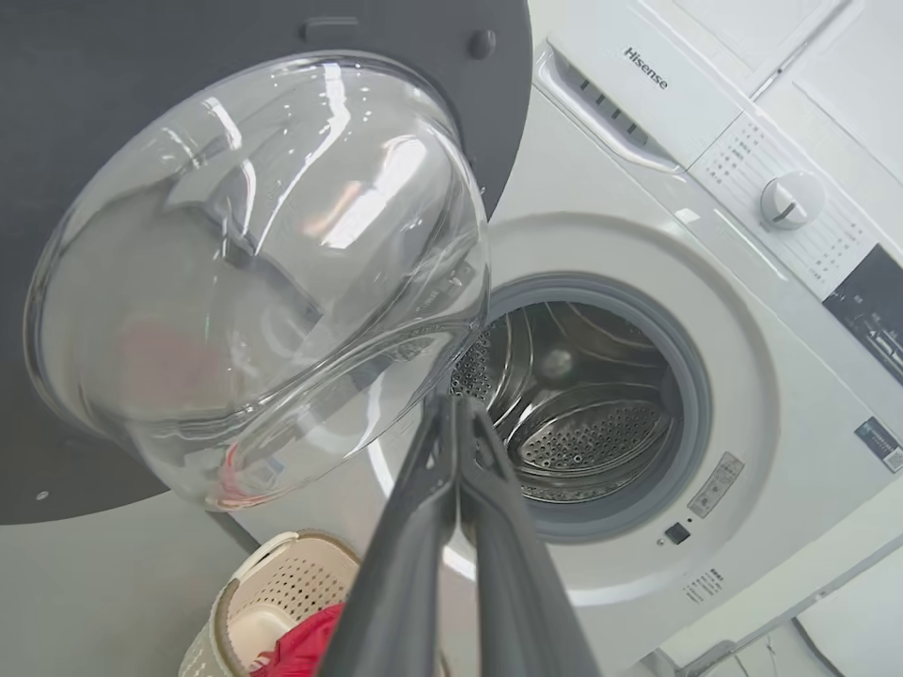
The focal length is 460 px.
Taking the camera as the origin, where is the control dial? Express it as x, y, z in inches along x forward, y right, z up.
[15.9, 12.3, 6.0]
